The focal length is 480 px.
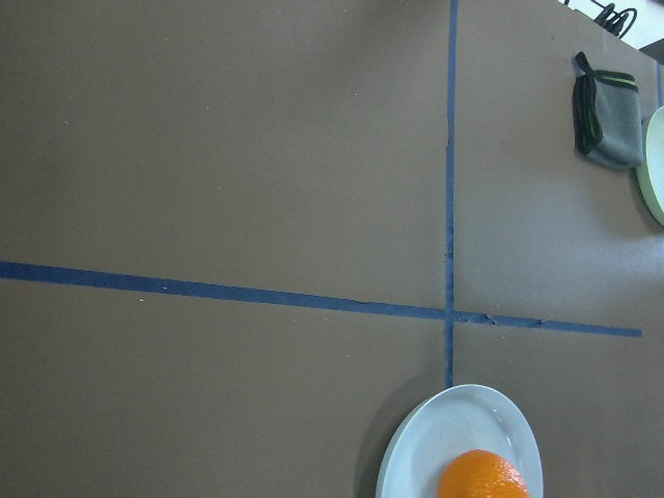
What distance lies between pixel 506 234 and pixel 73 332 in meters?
0.404

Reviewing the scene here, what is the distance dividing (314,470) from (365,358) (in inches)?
3.69

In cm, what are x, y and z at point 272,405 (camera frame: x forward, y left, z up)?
(35.4, 4.4, -11.2)

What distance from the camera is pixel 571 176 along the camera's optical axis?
57.1 centimetres

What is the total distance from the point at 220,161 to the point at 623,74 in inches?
21.71

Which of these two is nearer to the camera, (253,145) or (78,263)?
(78,263)

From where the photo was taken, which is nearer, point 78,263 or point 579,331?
point 78,263

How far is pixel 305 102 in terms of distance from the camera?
0.398m

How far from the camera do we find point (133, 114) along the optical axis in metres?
0.328

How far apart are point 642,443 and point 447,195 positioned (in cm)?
40.7

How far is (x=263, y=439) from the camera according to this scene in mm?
347

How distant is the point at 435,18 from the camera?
0.487m

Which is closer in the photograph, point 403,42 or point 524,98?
point 403,42

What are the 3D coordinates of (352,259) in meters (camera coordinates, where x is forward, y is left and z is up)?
(0.403, -0.017, -0.007)

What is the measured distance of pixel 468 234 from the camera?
1.558 ft

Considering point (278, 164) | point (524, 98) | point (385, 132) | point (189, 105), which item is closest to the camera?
point (189, 105)

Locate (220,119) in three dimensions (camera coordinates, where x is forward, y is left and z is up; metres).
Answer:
(0.359, 0.083, 0.098)

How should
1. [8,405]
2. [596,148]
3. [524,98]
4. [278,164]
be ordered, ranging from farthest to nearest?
[596,148]
[524,98]
[278,164]
[8,405]

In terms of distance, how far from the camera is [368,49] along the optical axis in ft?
1.439

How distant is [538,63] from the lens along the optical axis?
1.854ft

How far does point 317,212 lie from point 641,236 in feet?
1.586

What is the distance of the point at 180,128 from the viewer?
343mm

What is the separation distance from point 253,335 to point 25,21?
0.830 feet
